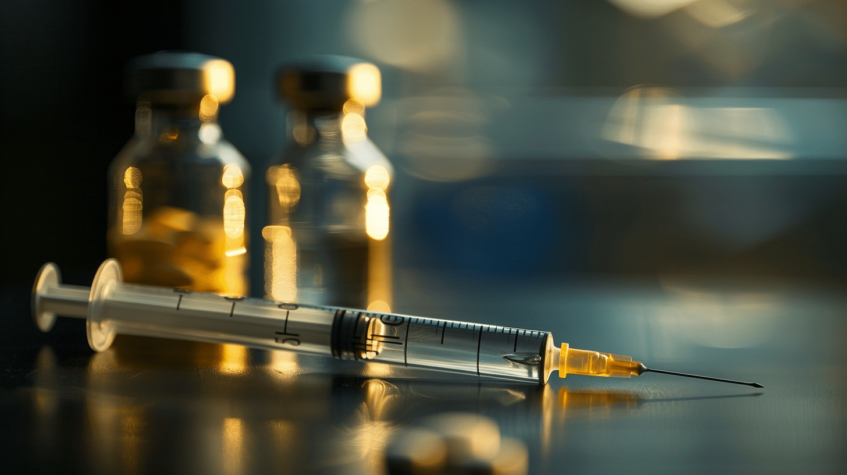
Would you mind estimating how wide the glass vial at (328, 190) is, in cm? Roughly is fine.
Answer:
That'd be about 3 centimetres.
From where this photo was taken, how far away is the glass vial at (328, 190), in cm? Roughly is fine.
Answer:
Maybe 20 centimetres.
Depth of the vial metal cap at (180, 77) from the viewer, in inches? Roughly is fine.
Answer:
7 inches, roughly.
